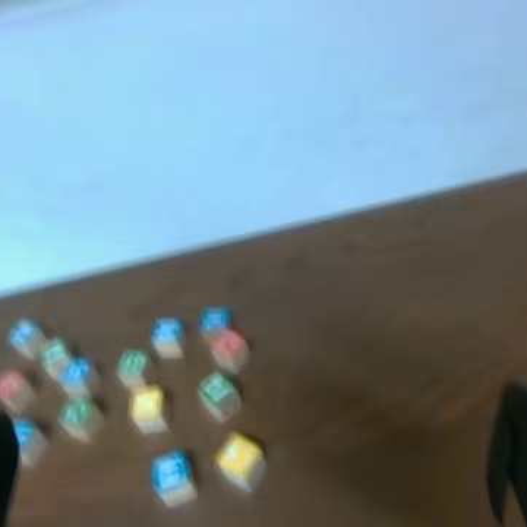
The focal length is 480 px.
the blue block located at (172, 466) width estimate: 3.5 cm.
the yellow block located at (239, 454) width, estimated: 3.5 cm.
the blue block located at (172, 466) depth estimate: 43.4 cm.
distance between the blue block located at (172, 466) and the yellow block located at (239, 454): 6.3 cm.
